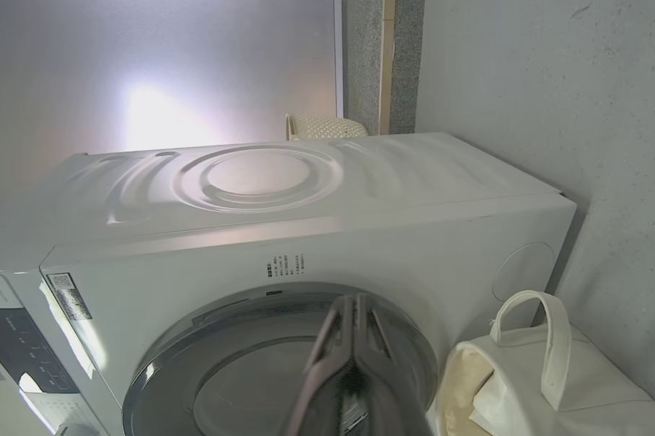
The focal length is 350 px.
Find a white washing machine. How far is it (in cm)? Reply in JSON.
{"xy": [141, 286], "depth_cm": 37.1}
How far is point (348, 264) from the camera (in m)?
0.425
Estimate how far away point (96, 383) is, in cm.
42.6
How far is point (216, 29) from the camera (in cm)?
95.5
